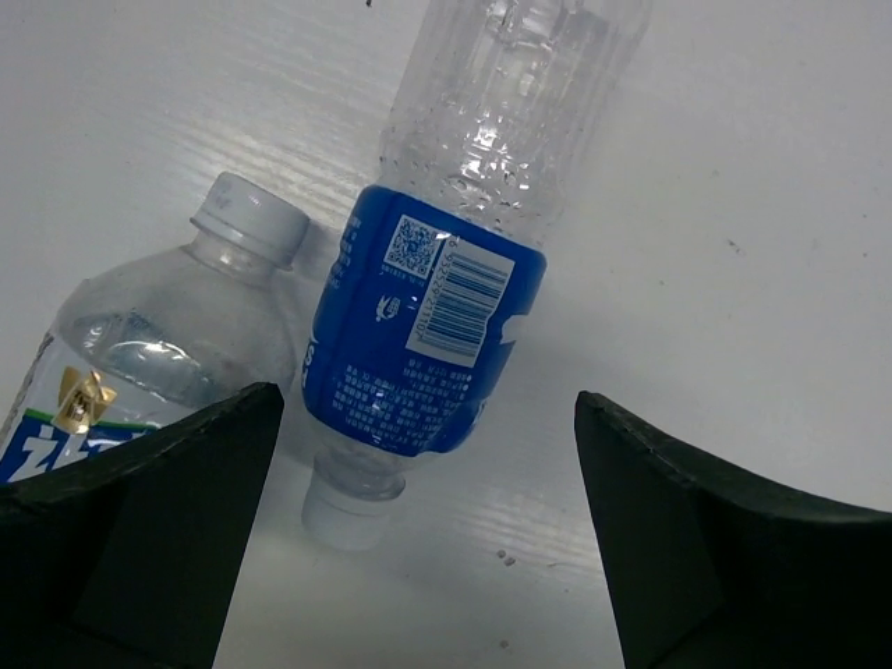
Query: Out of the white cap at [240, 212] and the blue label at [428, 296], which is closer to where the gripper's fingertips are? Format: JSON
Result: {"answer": "blue label"}
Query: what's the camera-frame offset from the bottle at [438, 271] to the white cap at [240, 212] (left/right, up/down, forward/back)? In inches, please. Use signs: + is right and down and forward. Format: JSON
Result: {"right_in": -2, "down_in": -1, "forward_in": 0}
